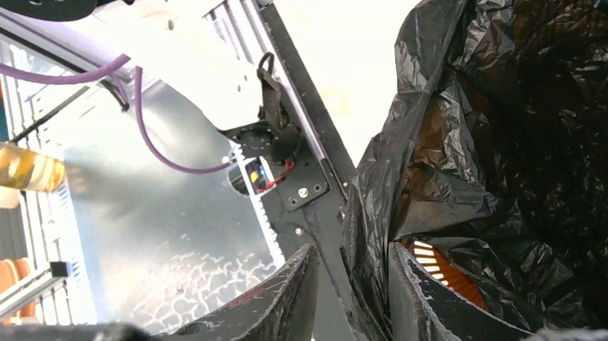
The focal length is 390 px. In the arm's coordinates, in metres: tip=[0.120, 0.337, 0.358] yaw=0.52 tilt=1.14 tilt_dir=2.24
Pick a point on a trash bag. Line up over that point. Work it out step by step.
Trash bag: at (553, 164)
Going straight down, the gripper lands at: (356, 251)
Offset right in the picture: about 0.109 m
Offset up in the picture: about 0.096 m
Picture right, in the arm's axes = (cos(yaw), sin(yaw)) = (cos(0.52), sin(0.52)) = (0.868, 0.497)
Picture up, in the arm's axes = (-sin(yaw), cos(yaw)) = (-0.497, 0.868)
Move = offset right * picture right + offset up * picture up = 0.109 * (0.868, 0.497) + 0.096 * (-0.497, 0.868) = (0.047, 0.138) m
New position = tip + move = (0.120, 0.337) + (0.047, 0.138) = (0.167, 0.475) m
Length of the move = sqrt(0.047^2 + 0.138^2) = 0.146 m
Lined up to begin with (within 0.02 m)? 0.146 >= 0.02, so no
